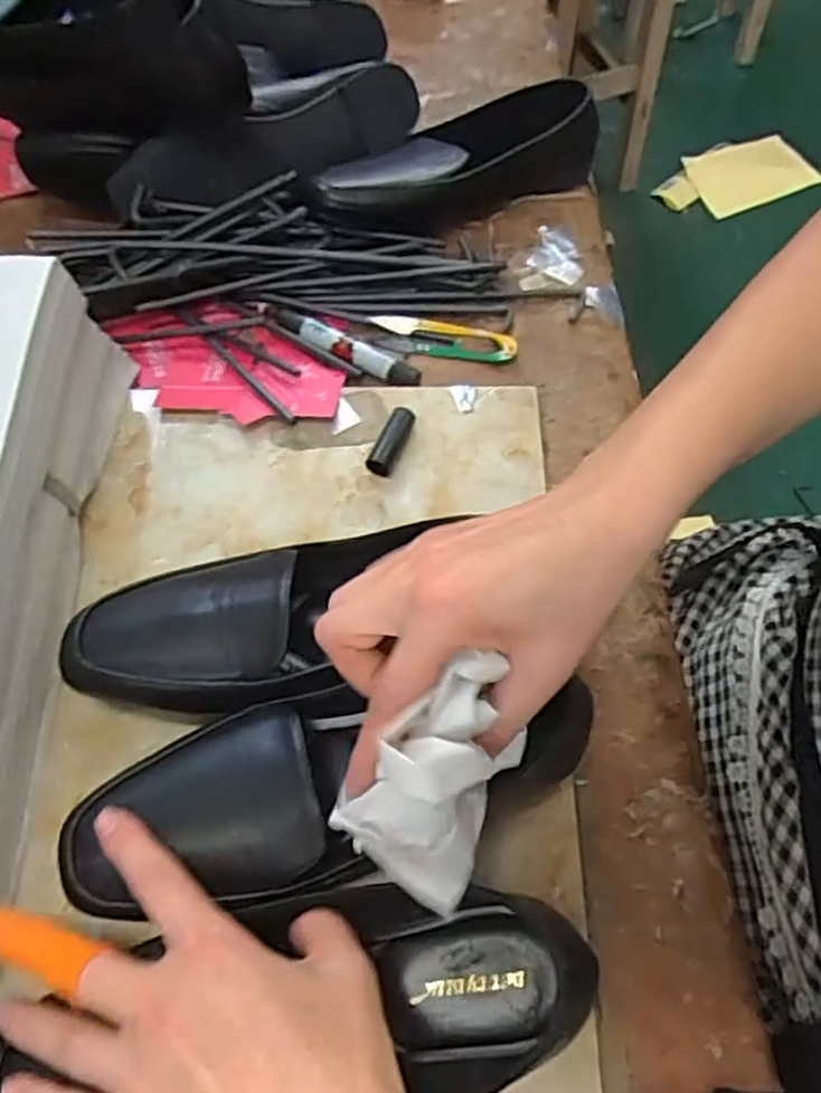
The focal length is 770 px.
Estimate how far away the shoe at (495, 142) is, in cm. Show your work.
Opposite edges: (318, 204), (598, 120)
True span across the view ≈ 21.7 cm
Apparent span = √((598 − 318)² + (204 − 120)²) = 292 px
Depth = focal length × true span ÷ apparent span = 770 × 21.7 ÷ 292 = 57.2 cm
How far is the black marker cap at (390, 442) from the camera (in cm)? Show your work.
Opposite edges: (409, 409), (373, 475)
True span across the view ≈ 4.6 cm
Apparent span = √((409 − 373)² + (475 − 409)²) = 75 px
Depth = focal length × true span ÷ apparent span = 770 × 4.6 ÷ 75 = 47.2 cm
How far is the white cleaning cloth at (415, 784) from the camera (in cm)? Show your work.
Opposite edges: (497, 652), (400, 888)
True span across the view ≈ 9.6 cm
Apparent span = √((497 − 400)² + (888 − 652)²) = 255 px
Depth = focal length × true span ÷ apparent span = 770 × 9.6 ÷ 255 = 29.0 cm
